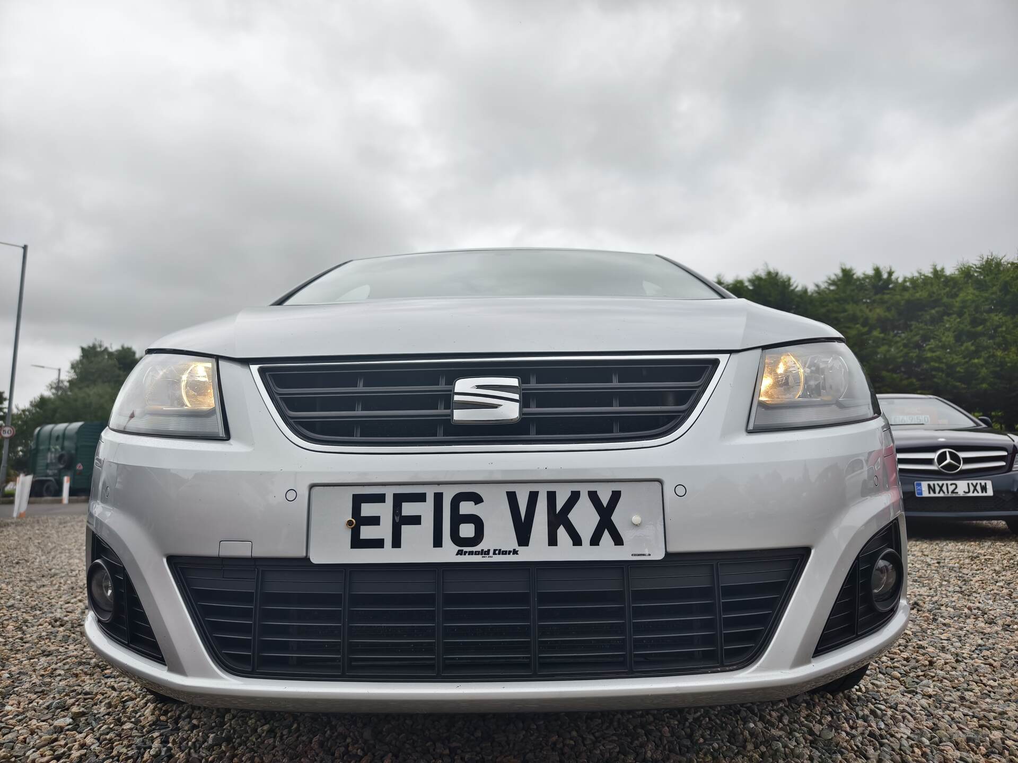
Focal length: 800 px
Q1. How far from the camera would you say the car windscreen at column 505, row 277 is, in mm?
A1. 2349mm.

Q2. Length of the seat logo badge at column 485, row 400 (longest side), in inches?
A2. 5in.

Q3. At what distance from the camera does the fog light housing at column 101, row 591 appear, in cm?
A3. 153cm.

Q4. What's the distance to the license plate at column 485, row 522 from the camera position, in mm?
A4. 1376mm.

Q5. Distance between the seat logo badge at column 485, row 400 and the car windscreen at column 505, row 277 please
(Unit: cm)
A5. 98cm.

